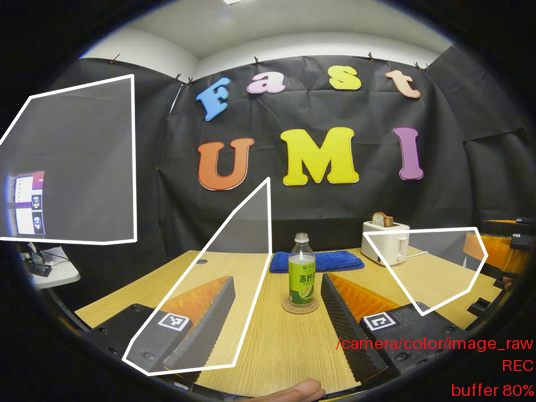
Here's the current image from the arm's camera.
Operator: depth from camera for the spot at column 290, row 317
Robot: 28.3 cm.
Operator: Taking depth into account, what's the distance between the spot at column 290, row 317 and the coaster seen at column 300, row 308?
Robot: 3.5 cm.
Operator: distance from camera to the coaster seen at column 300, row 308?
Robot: 30.9 cm.
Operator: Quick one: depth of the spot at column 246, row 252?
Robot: 77.6 cm.
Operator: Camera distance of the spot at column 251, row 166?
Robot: 77.7 cm.
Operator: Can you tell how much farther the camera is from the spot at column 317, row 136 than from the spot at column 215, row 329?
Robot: 63.5 cm.
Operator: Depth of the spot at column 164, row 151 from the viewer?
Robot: 86.3 cm.
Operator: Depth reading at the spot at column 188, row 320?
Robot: 6.6 cm.
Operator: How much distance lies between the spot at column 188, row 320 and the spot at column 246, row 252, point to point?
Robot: 73.8 cm.
